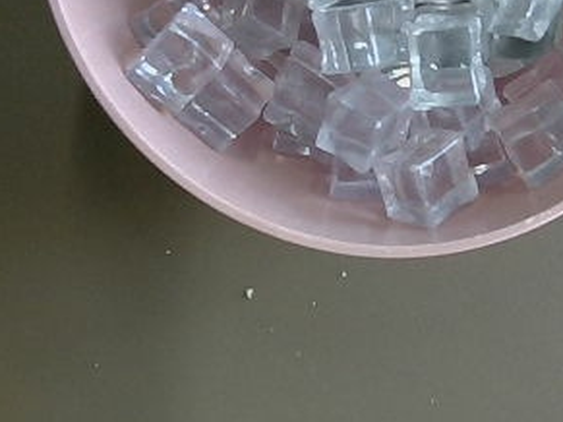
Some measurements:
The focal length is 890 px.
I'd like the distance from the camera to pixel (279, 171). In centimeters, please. roughly 30.3cm
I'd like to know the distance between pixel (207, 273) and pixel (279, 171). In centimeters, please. roughly 6.9cm
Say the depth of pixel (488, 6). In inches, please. roughly 10.1in
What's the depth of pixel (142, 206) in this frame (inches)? roughly 13.9in
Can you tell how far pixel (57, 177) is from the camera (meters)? roughly 0.352m
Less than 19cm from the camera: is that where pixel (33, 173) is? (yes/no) no
